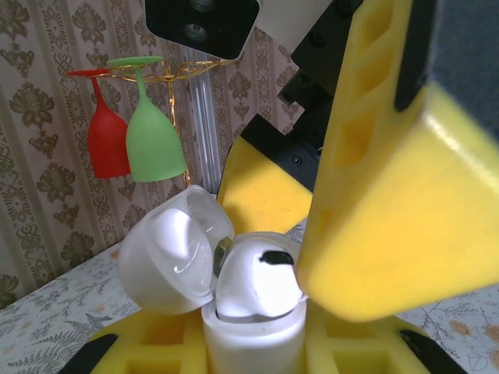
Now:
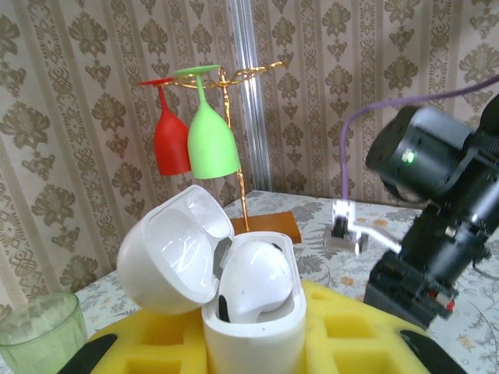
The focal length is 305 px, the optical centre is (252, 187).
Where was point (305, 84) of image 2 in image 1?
[256, 84]
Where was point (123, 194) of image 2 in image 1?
[51, 199]
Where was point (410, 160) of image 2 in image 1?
moved
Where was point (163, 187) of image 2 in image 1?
[101, 191]
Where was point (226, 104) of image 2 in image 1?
[171, 101]
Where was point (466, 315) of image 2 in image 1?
[414, 317]
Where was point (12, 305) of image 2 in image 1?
out of view
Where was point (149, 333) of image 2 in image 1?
on the gripper
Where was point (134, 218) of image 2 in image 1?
[66, 226]
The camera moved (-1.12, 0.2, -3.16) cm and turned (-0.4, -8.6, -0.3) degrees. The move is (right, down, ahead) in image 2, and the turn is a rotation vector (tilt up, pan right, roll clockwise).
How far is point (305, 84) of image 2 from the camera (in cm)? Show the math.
In image 1: (256, 84)
Lens distortion: small
Without the rotation = (256, 84) rotated by (0.4, 8.6, 0.3) degrees = (303, 80)
Disparity in y = 80 - 84 = -4 px, too small to triangulate
Estimated depth ≈ 79.6 cm
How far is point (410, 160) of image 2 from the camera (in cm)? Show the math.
In image 1: it moved, so can't triangulate
Estimated depth ≈ 24.5 cm
